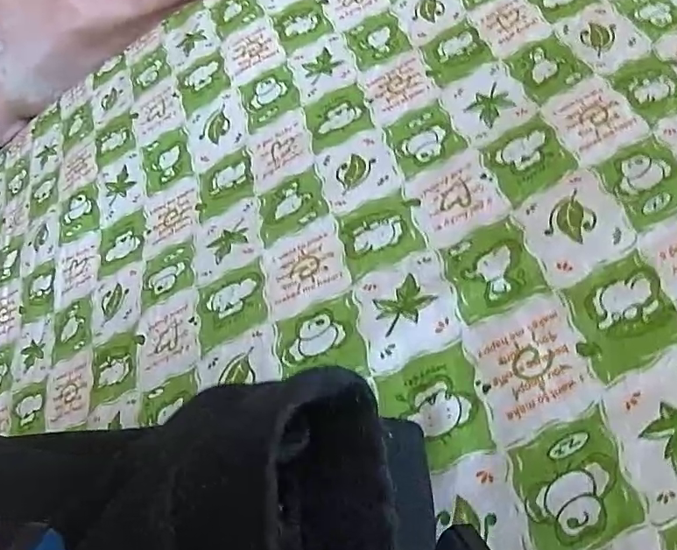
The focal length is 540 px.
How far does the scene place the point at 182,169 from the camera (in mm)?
353

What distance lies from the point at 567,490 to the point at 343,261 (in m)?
0.147

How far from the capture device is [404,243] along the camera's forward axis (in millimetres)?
250

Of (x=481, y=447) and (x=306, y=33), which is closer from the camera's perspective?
(x=481, y=447)

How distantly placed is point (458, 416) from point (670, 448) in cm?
8.0

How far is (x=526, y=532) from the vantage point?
156 mm

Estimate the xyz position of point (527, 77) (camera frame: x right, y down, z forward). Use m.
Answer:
(0.106, -0.112, 0.273)

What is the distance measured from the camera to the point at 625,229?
198mm

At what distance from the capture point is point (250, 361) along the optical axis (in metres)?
0.241

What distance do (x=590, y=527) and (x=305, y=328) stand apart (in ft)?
0.482

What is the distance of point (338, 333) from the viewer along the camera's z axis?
232 mm

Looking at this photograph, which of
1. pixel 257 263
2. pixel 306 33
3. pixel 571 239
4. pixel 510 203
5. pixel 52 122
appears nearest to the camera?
pixel 571 239

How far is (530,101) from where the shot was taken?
0.264m

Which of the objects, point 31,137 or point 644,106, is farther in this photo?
point 31,137

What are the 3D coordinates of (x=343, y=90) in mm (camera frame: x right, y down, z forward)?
(6, -117, 328)

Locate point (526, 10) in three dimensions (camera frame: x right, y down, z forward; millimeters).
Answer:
(119, -165, 289)

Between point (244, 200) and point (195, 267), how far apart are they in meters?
0.051

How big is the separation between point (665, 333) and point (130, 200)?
33.2 centimetres

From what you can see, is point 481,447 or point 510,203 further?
point 510,203

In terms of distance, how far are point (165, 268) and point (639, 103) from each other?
280mm

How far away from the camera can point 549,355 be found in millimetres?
188

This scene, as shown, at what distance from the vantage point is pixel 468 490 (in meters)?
0.174

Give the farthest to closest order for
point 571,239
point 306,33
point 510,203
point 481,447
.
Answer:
point 306,33, point 510,203, point 571,239, point 481,447
